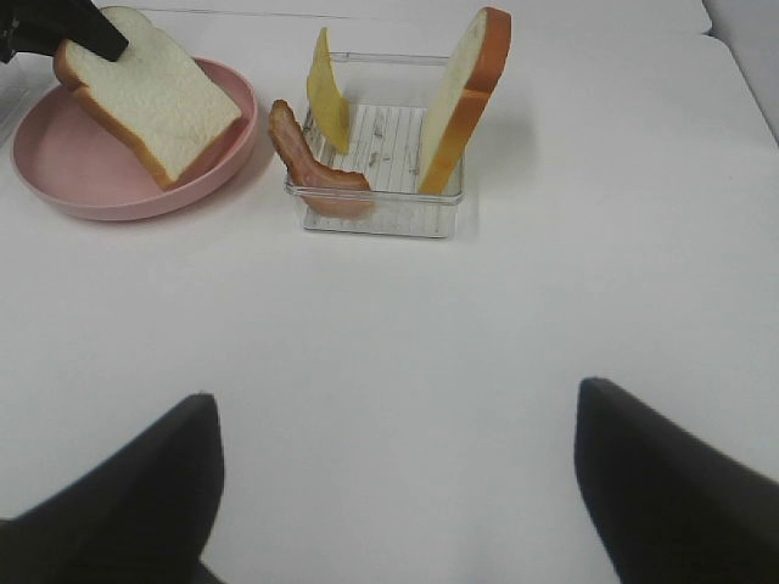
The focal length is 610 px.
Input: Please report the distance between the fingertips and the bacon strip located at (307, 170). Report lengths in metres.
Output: The gap from the gripper tips to the bacon strip located at (307, 170) is around 0.357 metres.
